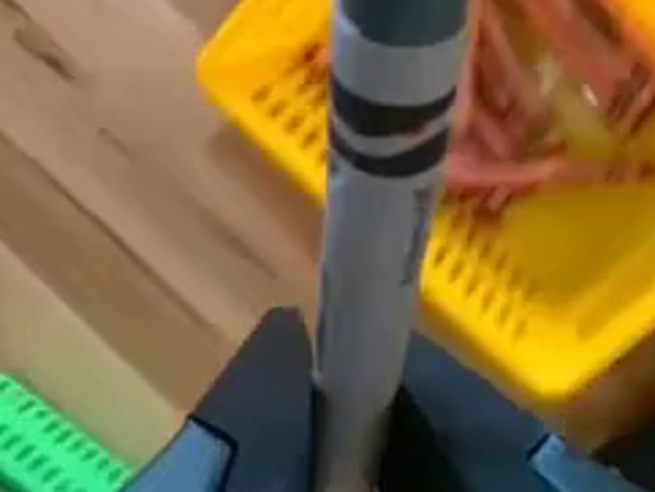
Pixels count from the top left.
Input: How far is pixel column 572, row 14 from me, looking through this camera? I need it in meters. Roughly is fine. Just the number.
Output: 0.28
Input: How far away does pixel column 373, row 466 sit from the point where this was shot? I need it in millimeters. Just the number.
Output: 91
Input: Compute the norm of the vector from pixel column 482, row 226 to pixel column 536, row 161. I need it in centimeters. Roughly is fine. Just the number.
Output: 3
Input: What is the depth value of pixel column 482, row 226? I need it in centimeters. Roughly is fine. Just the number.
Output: 31
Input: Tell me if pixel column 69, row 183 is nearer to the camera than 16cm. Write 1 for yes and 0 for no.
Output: 0
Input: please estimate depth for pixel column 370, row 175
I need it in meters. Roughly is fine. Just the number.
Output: 0.06
